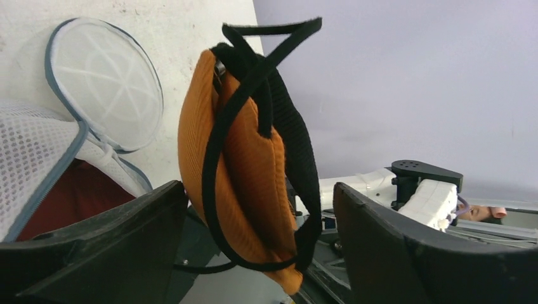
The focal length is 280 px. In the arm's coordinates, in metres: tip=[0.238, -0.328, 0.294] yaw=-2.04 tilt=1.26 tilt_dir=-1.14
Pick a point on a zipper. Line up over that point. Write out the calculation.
Zipper: at (52, 177)
Going straight down, the gripper lands at: (25, 164)
Offset right in the picture ≈ -0.034 m (as if seen from straight overhead; perspective puts the point's pixel right of the landing spot)
Offset up in the picture ≈ -0.001 m
Picture right, in the arm's axes = (cos(yaw), sin(yaw)) = (cos(-2.04), sin(-2.04)) = (-0.452, -0.892)
Picture up, in the arm's axes = (-sin(yaw), cos(yaw)) = (0.892, -0.452)
Move = offset right × picture right + offset up × picture up = -0.034 × (-0.452, -0.892) + (-0.001) × (0.892, -0.452) = (0.014, 0.031) m
New position = tip + move = (0.238, -0.328) + (0.014, 0.031) = (0.252, -0.297) m
Length of the move = √(0.014² + 0.031²) = 0.034 m
Lined up before the move (within 0.02 m)? 0.034 ≥ 0.02, so no
